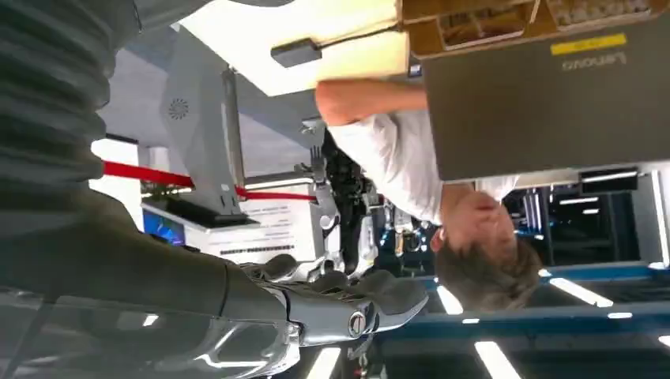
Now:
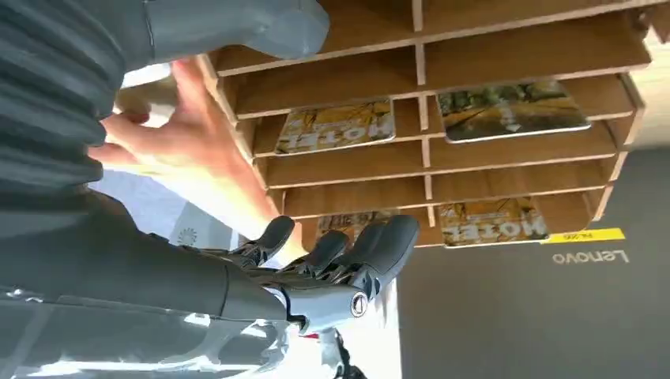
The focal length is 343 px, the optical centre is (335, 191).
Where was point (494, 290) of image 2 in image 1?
[511, 97]
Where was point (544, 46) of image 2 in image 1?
out of view
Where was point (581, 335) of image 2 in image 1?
[577, 123]
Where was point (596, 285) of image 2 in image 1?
[594, 85]
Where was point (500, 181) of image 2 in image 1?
out of view
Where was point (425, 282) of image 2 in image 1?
[452, 96]
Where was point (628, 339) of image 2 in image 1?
[612, 122]
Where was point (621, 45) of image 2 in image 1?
out of view
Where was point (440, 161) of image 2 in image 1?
out of view
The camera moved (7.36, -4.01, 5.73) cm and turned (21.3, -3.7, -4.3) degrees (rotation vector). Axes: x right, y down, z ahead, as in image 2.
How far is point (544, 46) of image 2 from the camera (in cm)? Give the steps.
Match in image 1: out of view, so can't triangulate
Estimated depth ≈ 16.5 cm
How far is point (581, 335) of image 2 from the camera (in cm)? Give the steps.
Match in image 1: (577, 123)
Lens distortion: small
With the camera's turn undone = (577, 123) rotated by (-21.3, 3.7, 4.3) degrees = (613, 272)
Shift in y = 272 − 335 = -63 px
Pixels from centre = 272 − 191 = 81 px
Depth = (focal length × move down − pixels from centre × move ahead) / shift = (343 × (-4.01) − 81 × 5.73) / (-63) = (-1375.43 − 464.13) / (-63) = -1839.56 / (-63) = 29.2 cm
